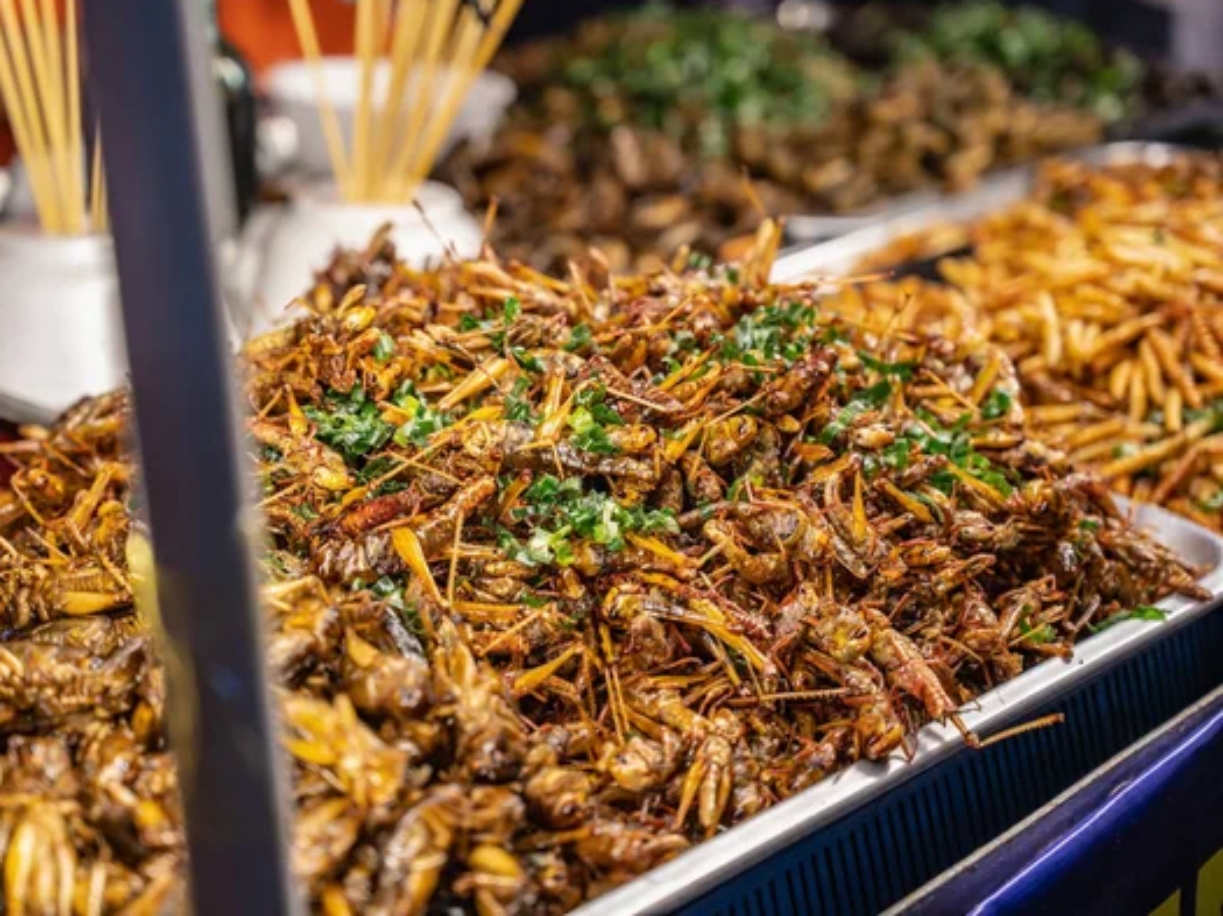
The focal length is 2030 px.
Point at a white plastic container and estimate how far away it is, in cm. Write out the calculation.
Position in the image: (345, 99)
Edges: (269, 106), (513, 101)
Span in the image = sqrt((513 - 269)^2 + (106 - 101)^2) = 244 px
Physical span: about 17.0 cm
Distance from the camera = focal length * physical span / span in the image = 2030 * 17.0 / 244 = 141.4 cm
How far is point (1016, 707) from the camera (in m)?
0.893
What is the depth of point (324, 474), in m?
0.886
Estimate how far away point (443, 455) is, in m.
0.897
